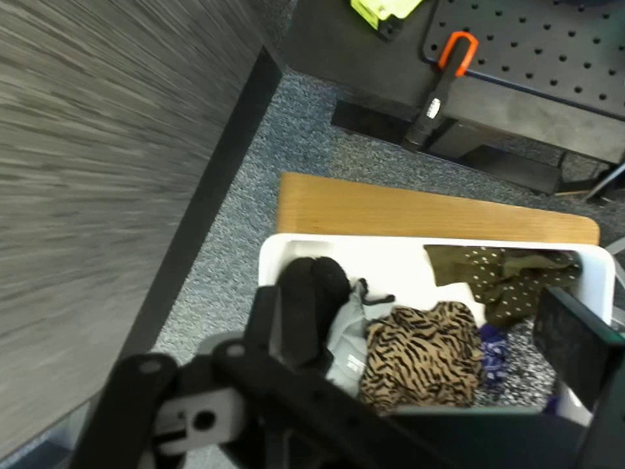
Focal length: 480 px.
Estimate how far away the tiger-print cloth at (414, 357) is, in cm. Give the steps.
True span ≈ 15.7 cm
Edge pixels: (366, 361), (481, 352)
Span in the image = √((481 − 366)² + (361 − 352)²) = 115 px
Distance from the camera = focal length × true span ÷ span in the image = 480 × 15.7 ÷ 115 = 65.5 cm
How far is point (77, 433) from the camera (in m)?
1.45
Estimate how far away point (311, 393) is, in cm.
9.2
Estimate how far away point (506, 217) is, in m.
0.67
